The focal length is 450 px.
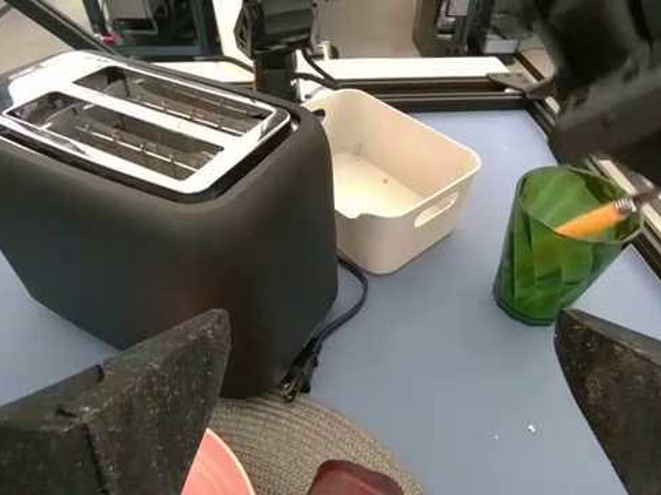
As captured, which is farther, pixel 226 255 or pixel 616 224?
pixel 616 224

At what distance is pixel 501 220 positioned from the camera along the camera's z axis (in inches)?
18.29

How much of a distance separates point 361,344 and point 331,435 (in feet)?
0.256

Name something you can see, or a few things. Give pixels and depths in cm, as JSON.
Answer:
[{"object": "green cup", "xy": [559, 246], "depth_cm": 31.1}]

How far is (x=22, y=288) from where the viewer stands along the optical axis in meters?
0.396

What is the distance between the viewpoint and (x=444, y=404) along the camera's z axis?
1.057ft

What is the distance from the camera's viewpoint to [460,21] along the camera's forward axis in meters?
2.515

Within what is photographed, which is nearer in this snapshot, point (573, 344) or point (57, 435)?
point (57, 435)

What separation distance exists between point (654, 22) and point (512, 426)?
0.261 m

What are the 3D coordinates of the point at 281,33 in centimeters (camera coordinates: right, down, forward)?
(-5.7, -25.1, 52.0)

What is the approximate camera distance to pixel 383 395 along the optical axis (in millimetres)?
327

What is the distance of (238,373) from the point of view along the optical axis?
11.35 inches

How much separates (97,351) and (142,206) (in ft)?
0.632

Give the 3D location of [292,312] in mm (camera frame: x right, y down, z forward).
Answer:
(-25, 43, 294)

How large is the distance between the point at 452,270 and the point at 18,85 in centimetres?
36.1

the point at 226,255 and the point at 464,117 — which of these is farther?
the point at 464,117

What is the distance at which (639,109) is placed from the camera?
17.5 cm

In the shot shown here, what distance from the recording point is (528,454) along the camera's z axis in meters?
0.297
